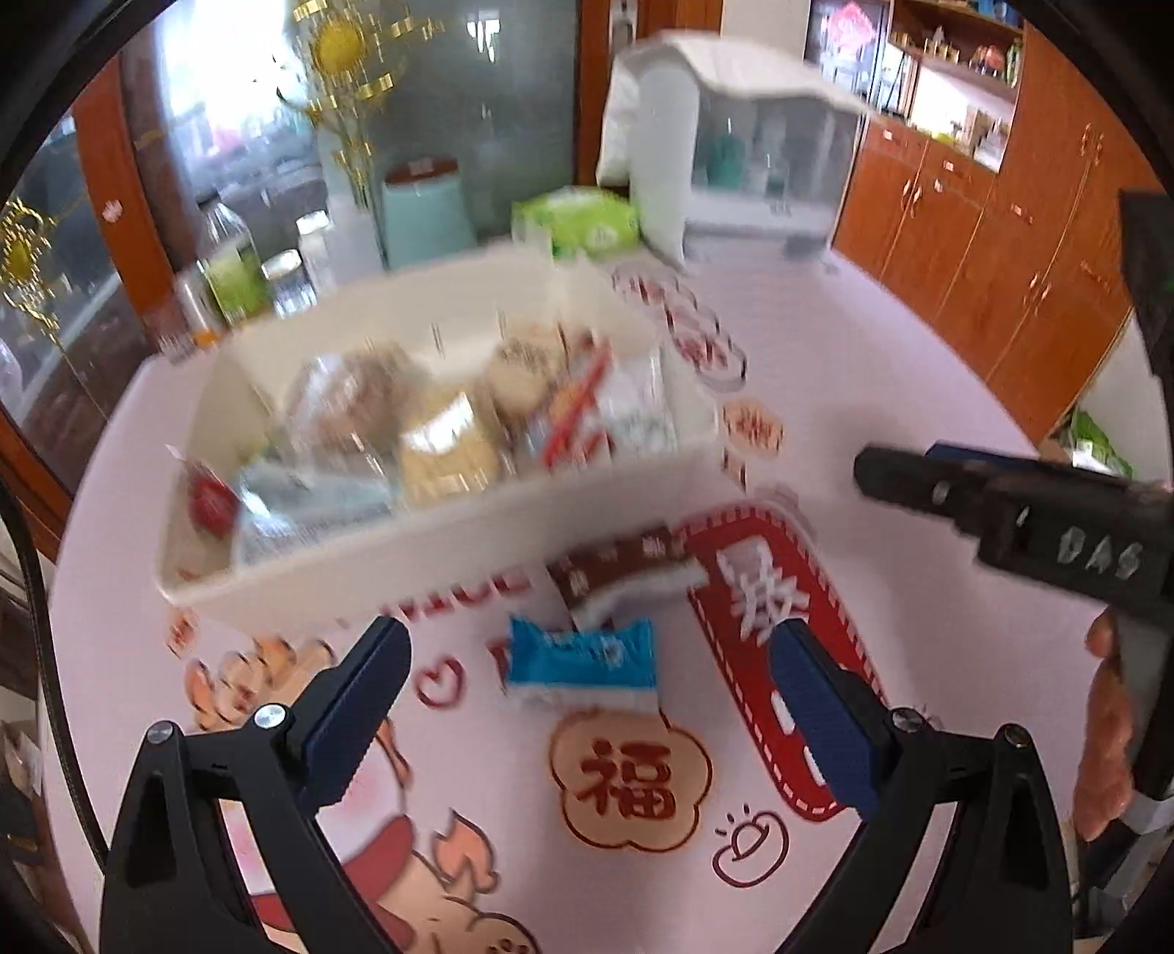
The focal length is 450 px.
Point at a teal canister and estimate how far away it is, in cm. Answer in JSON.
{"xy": [425, 220], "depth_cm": 40.2}
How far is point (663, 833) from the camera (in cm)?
17.5
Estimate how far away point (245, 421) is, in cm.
29.1
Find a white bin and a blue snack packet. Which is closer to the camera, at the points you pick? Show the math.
White bin: at (467, 299), depth ≈ 34.6 cm
Blue snack packet: at (569, 671), depth ≈ 20.5 cm
Comparison: 20.5 < 34.6
Closer to the camera: blue snack packet
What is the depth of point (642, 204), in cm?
46.3
